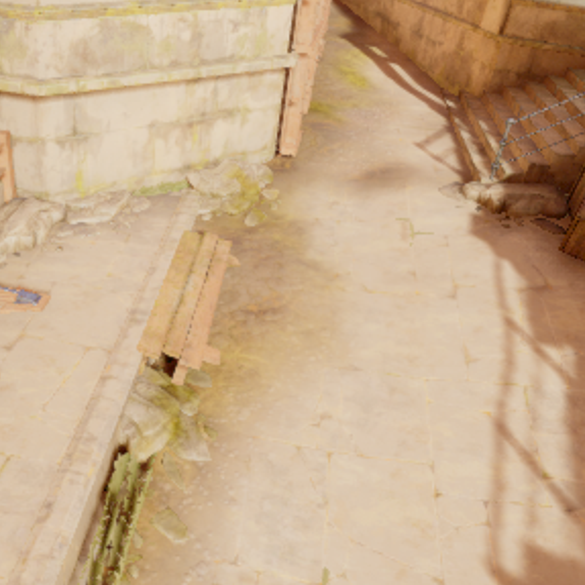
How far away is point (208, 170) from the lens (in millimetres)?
10342

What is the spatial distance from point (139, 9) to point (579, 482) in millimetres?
7575

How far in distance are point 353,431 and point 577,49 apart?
347 inches

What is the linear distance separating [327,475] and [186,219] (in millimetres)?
4335

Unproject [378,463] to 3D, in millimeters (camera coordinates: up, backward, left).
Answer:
(-1784, -7217, -830)

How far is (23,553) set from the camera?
16.0 ft

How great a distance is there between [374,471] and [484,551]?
3.94 ft

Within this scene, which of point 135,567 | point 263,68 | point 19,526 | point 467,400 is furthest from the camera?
point 263,68

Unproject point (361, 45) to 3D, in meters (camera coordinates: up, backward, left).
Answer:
(5.91, -15.77, -1.54)

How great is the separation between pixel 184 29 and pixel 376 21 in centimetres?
903

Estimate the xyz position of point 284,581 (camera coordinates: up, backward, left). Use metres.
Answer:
(-2.62, -6.14, 0.13)

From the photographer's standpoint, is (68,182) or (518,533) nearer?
(518,533)

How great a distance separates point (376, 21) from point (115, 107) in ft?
32.5

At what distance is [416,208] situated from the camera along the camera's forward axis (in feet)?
34.5

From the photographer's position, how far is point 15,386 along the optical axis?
6293mm

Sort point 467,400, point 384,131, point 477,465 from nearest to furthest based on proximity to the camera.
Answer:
point 477,465 < point 467,400 < point 384,131

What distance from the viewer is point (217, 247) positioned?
9.15 metres

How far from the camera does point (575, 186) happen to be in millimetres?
10511

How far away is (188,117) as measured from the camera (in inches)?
386

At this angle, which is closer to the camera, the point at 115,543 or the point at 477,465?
the point at 115,543

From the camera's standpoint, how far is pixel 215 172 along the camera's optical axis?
1032 centimetres

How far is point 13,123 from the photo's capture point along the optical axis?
27.7ft

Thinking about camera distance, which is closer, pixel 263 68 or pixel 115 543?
pixel 115 543
